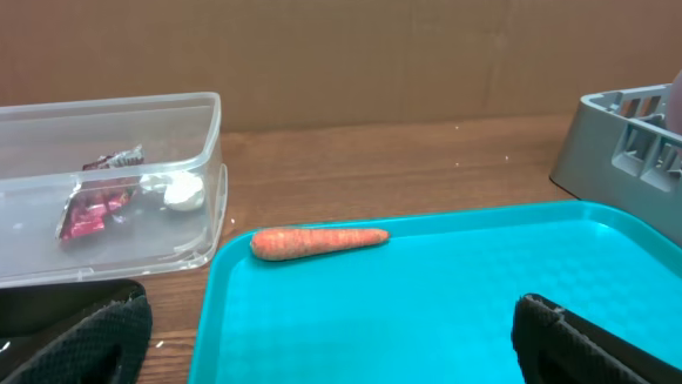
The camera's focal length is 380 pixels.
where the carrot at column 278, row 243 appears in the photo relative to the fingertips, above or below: above
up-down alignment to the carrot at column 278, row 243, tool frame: 129 mm down
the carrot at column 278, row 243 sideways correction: 48 mm to the left
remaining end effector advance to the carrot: 201 mm
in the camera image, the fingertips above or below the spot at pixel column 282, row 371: above
